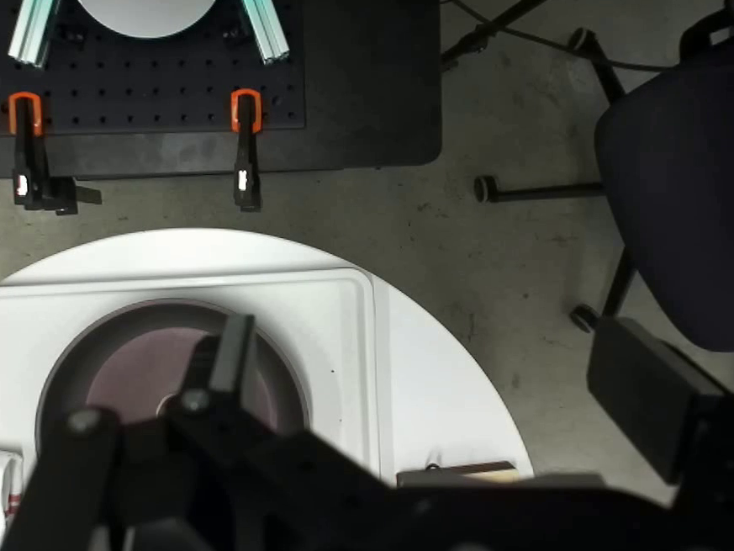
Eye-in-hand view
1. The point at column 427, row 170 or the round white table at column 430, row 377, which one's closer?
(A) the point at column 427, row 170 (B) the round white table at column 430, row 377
(B) the round white table at column 430, row 377
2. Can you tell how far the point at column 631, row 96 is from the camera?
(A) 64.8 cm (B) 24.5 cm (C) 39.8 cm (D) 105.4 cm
(D) 105.4 cm
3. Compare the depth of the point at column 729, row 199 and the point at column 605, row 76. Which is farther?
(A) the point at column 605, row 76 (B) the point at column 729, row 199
(A) the point at column 605, row 76
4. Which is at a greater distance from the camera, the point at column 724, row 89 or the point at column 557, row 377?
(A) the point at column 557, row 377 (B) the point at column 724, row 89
(A) the point at column 557, row 377
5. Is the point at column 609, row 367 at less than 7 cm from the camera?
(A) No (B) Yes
(A) No
